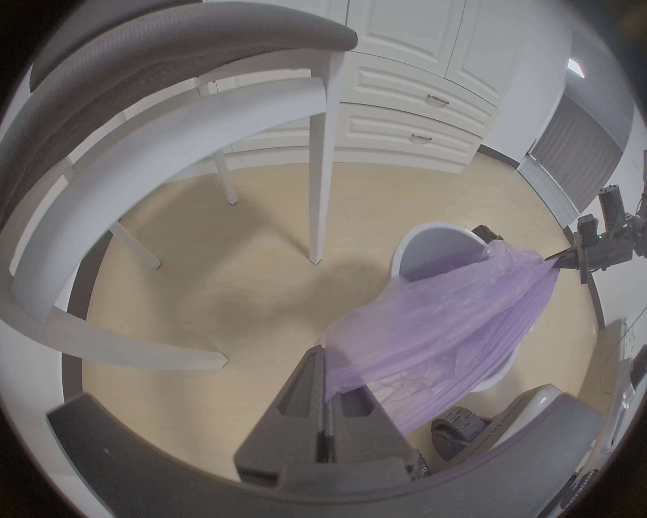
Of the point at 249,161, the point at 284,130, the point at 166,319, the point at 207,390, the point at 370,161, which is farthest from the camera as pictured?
the point at 370,161

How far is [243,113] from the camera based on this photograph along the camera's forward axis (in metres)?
0.094

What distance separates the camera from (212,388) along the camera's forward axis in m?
0.283

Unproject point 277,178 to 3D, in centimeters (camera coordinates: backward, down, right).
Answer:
(-63.6, -31.9, -18.1)

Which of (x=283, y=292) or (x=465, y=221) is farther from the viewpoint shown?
(x=465, y=221)

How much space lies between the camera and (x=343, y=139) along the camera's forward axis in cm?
61.7

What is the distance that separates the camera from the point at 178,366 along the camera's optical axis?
0.178m

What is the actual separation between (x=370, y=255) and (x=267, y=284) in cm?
28.6

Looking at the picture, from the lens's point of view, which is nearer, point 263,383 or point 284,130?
point 263,383

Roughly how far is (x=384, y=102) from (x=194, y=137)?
70.7cm

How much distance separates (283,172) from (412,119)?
0.578 metres

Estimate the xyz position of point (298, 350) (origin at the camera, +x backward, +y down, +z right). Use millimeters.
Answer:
(-345, 193, -53)

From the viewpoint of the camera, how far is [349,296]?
415 millimetres

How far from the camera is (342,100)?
1.561 feet

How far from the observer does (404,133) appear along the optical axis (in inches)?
23.56

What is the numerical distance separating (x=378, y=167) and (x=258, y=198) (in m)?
0.546

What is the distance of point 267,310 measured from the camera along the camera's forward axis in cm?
38.4

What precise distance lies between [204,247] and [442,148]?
1079mm

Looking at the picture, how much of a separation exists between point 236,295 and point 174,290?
7.64 inches

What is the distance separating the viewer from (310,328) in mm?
372

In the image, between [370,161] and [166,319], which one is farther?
[370,161]

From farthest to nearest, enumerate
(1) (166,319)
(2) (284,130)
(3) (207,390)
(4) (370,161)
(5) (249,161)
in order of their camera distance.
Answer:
(4) (370,161) > (5) (249,161) > (2) (284,130) > (1) (166,319) > (3) (207,390)

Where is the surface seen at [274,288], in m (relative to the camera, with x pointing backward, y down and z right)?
(-0.412, 0.069, -0.119)
